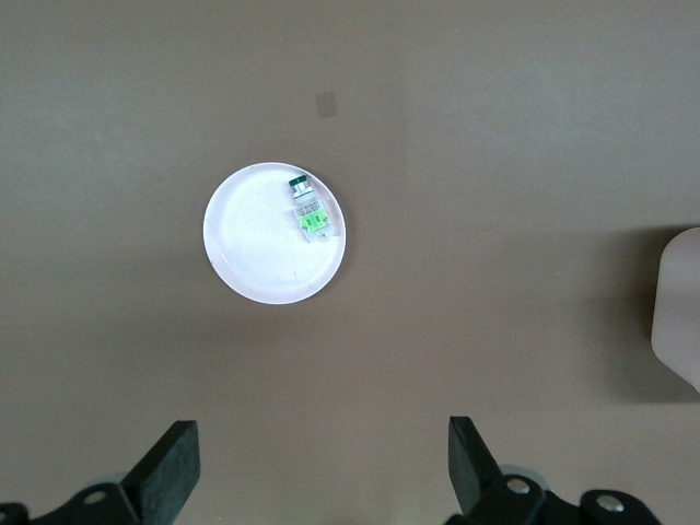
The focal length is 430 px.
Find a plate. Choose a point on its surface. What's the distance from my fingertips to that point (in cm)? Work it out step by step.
Where the fingertips would meet: at (326, 427), depth ≈ 16.4 cm
Plate: at (260, 254), depth ≈ 56.5 cm
Forward = object depth − fingertip depth = 56.5 − 16.4 = 40.1 cm
Right of the fingertips ≈ -11.3 cm
Down from the fingertips ≈ -8.0 cm
Total distance = √(forward² + right² + down²) = √(40.1² + (-11.3)² + (-8.0)²) = 42.4 cm
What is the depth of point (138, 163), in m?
0.55
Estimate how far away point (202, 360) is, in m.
0.60
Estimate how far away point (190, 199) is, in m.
0.56
